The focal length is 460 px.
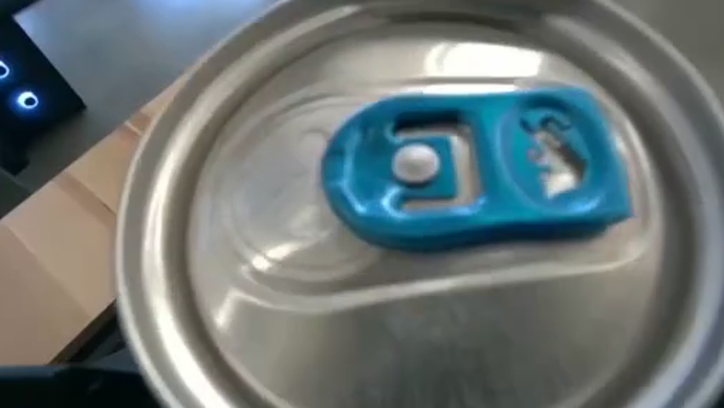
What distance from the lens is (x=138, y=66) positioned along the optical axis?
1.663 metres

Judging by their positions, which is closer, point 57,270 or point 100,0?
point 57,270

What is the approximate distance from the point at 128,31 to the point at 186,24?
23.4 cm

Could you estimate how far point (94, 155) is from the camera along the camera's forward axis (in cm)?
29.1

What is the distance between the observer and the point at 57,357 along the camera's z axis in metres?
0.224

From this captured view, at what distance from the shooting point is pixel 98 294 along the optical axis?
9.48 inches

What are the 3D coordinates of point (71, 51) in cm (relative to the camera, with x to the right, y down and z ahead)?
(-109.6, -57.6, 175.9)

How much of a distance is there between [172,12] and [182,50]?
0.260 meters

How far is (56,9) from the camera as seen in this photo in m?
1.930

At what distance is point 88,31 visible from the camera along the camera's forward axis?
1815 millimetres

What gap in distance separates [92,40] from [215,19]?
48.2cm

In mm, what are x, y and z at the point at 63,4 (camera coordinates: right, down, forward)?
(-1246, -831, 1937)

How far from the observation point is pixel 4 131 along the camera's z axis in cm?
137.6

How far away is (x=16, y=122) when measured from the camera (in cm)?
139.1

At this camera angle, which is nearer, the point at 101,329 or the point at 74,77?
the point at 101,329

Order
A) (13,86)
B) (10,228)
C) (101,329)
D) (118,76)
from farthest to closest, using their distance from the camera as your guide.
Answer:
(118,76), (13,86), (10,228), (101,329)

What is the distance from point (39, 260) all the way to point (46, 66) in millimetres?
1432
